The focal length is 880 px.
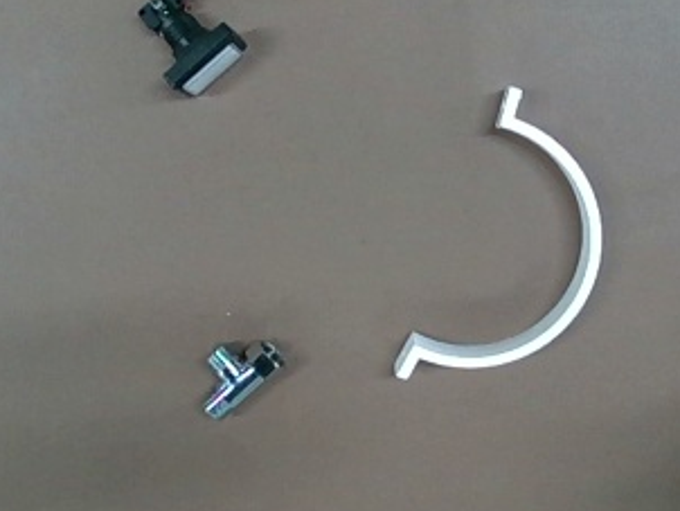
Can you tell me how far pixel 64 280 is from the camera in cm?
57.5

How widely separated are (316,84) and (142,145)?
0.12 metres

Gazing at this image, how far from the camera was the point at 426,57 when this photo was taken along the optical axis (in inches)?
21.42

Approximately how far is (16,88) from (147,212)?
11.6 centimetres

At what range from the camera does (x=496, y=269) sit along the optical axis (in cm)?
56.0

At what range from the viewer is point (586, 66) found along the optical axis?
54.0 cm

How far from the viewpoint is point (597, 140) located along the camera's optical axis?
54.6 cm

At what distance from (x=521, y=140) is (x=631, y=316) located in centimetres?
13.3

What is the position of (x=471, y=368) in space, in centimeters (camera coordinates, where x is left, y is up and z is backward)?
(-8.5, -7.2, -57.0)

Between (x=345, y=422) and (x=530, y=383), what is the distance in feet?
0.40

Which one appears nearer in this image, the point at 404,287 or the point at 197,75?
the point at 197,75

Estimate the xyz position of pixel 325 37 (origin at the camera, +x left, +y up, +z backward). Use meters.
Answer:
(0.009, 0.138, -0.545)

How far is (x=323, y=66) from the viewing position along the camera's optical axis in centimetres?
54.8

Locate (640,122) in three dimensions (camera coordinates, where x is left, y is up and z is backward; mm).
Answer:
(-189, 84, -543)

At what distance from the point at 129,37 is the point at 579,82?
28.6 cm

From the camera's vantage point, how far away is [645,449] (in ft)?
1.88

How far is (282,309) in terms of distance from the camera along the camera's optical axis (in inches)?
22.47

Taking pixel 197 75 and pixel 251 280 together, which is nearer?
pixel 197 75

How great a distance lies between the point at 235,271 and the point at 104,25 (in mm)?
178

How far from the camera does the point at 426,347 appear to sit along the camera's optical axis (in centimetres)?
55.4

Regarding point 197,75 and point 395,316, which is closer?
point 197,75
